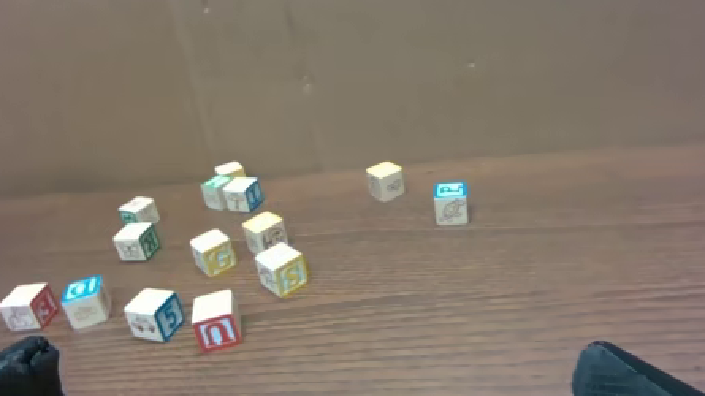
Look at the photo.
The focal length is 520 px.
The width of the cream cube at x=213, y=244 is 36 mm.
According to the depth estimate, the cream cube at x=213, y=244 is 476 mm from the camera.
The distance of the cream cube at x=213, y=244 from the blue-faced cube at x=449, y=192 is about 225 mm.
